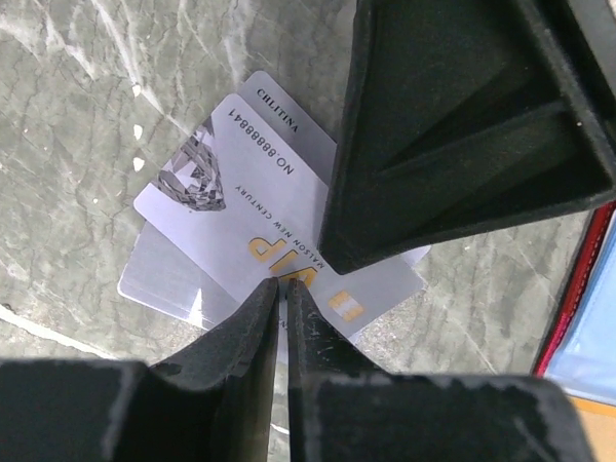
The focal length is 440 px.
(1) Estimate depth: point (269, 343). Use cm. Round it.
Solution: Approximately 12 cm
(2) Work out how far point (190, 399) is from the camera's viewpoint. Use cm. Round it.
Solution: Approximately 4 cm
(3) Point (47, 203) is how far from the camera in cm? Round it.
Solution: Approximately 15 cm
(4) Hey, which is nearer the camera, point (490, 144) or point (94, 148)?
Solution: Point (490, 144)
(5) How far from point (269, 343) is point (94, 148) in cm? Round it.
Solution: Approximately 9 cm
(6) Range to point (458, 183) in cm? Round it.
Solution: Approximately 11 cm
(7) How far does the camera sit from point (216, 139) in cm? Round it.
Solution: Approximately 15 cm
(8) How far from point (458, 183) is point (47, 203) in cm? Round it.
Solution: Approximately 13 cm
